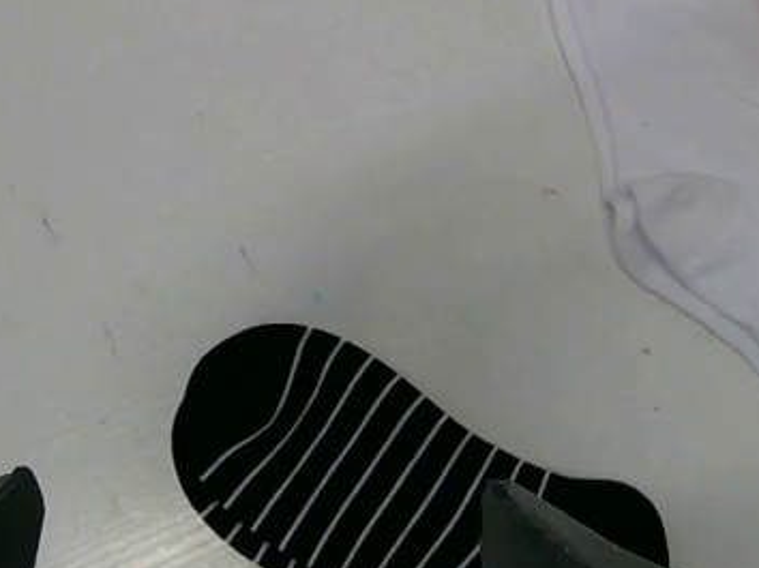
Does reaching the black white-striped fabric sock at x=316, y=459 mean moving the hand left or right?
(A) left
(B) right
(B) right
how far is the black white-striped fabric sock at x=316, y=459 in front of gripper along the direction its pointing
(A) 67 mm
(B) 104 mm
(B) 104 mm
